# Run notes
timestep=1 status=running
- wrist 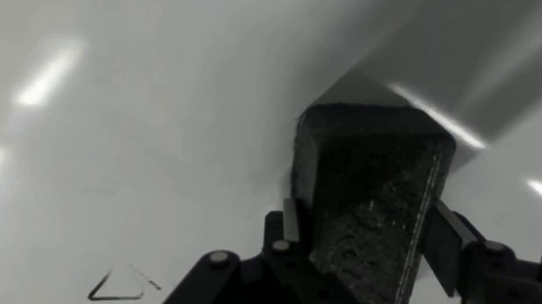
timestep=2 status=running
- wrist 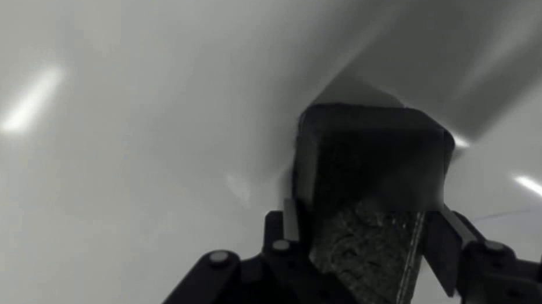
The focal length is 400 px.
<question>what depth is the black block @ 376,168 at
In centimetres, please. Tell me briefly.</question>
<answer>Around 14 centimetres.</answer>
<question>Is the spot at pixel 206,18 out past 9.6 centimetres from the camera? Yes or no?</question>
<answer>yes</answer>
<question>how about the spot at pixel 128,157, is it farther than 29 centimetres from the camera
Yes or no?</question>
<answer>no</answer>
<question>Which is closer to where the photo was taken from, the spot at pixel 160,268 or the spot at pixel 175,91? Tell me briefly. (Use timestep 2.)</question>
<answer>The spot at pixel 175,91, I think.</answer>
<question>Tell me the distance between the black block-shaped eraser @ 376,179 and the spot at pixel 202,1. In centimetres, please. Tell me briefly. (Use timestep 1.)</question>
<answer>Just about 9 centimetres.</answer>
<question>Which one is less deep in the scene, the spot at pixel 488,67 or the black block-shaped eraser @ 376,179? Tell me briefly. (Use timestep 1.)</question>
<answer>The closer one is the black block-shaped eraser @ 376,179.</answer>
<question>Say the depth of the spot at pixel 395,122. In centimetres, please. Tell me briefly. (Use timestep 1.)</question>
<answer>The spot at pixel 395,122 sits about 15 centimetres away.</answer>
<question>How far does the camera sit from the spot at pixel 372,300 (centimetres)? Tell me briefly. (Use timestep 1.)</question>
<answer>16 centimetres from the camera.</answer>
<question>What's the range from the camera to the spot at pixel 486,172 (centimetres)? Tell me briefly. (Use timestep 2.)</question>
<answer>That's 18 centimetres.</answer>
